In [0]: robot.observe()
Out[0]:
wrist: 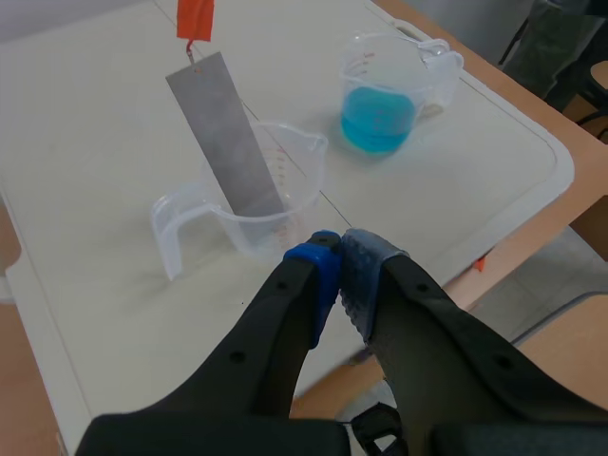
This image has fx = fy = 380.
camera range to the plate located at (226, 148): 0.29 m.
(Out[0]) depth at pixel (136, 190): 0.36 m.
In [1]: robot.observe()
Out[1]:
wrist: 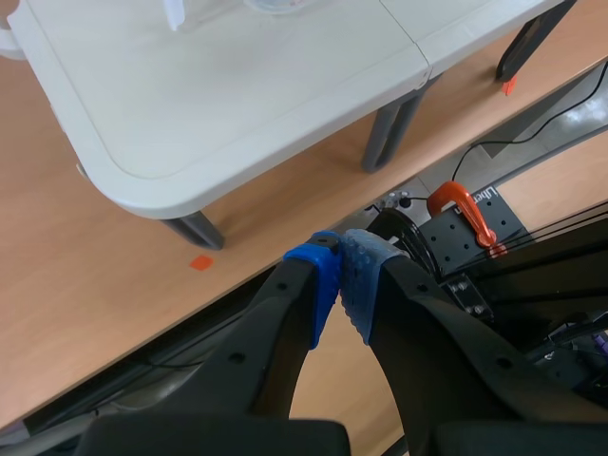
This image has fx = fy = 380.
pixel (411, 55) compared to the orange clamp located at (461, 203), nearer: Pixel (411, 55).
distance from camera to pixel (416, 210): 1.22 m.
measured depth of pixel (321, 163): 0.51 m.
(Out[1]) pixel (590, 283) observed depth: 0.26 m.
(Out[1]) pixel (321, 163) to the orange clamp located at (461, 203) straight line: 0.19 m.
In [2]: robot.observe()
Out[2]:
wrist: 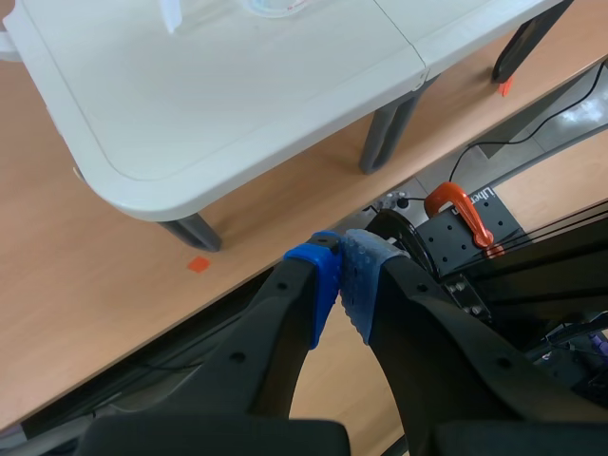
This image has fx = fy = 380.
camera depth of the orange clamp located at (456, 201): 0.47 m.
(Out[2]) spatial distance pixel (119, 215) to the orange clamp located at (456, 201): 0.44 m.
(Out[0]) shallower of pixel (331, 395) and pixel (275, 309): Pixel (275, 309).
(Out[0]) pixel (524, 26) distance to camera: 1.18 m.
